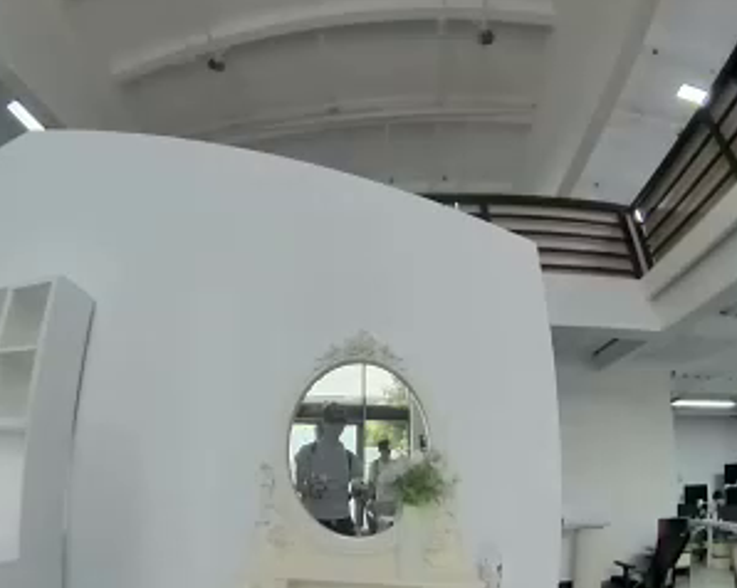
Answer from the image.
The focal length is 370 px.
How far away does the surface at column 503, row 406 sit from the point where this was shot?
1.14 meters
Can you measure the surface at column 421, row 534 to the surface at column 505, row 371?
0.59 meters
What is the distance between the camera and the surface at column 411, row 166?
5.46 meters
